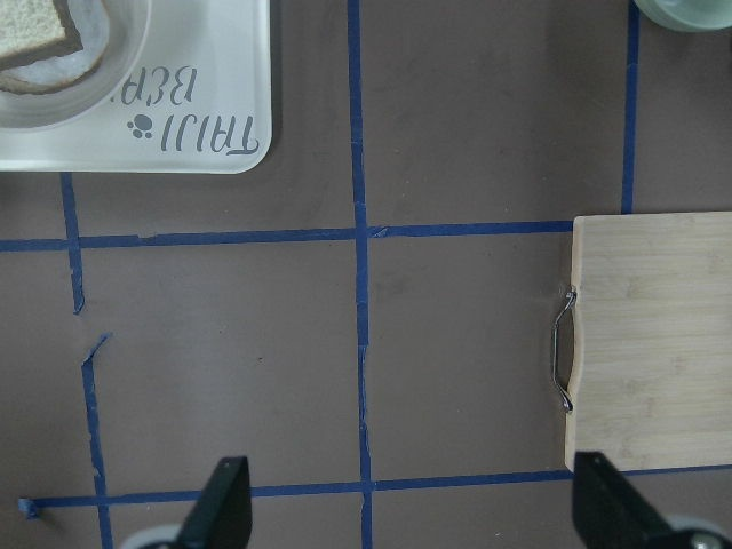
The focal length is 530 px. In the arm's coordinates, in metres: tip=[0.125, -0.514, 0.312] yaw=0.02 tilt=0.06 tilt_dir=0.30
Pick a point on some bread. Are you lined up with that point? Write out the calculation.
Bread: pixel (39, 31)
Going straight down, the gripper lands at: (363, 306)
Gap right in the image ≈ -0.226 m
Gap up in the image ≈ 0.215 m
Image right, in the arm's axes = (cos(yaw), sin(yaw)) = (cos(0.02), sin(0.02)) = (1.000, 0.020)
Image up, in the arm's axes = (-sin(yaw), cos(yaw)) = (-0.020, 1.000)
Move = gap right × image right + gap up × image up = -0.226 × (1.000, 0.020) + 0.215 × (-0.020, 1.000) = (-0.230, 0.210) m
Goal = tip + move = (0.125, -0.514) + (-0.230, 0.210) = (-0.105, -0.304) m
Length of the move = √((-0.230)² + 0.210²) = 0.311 m
Lined up (within 0.02 m)? 0.311 ≥ 0.02, so no
